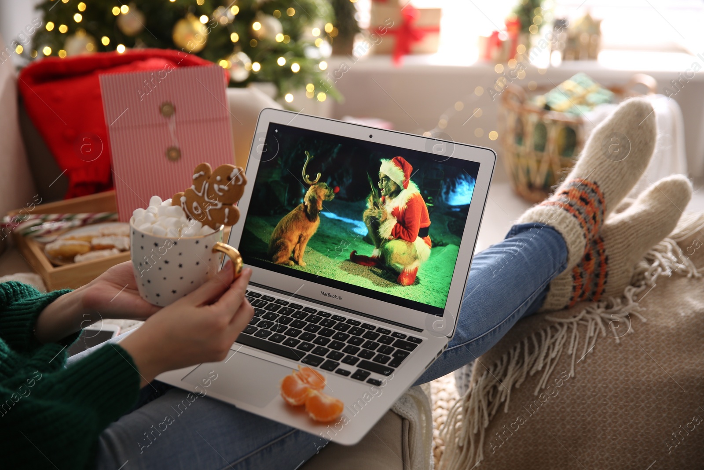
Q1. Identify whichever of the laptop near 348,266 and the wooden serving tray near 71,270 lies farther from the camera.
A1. the wooden serving tray

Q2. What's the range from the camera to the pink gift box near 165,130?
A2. 121.4 cm

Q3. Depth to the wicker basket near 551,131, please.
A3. 198.2 cm

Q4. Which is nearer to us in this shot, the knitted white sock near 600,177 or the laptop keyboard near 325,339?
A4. the laptop keyboard

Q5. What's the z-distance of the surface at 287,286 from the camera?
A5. 95.4 cm

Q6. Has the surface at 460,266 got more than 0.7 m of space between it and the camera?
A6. yes

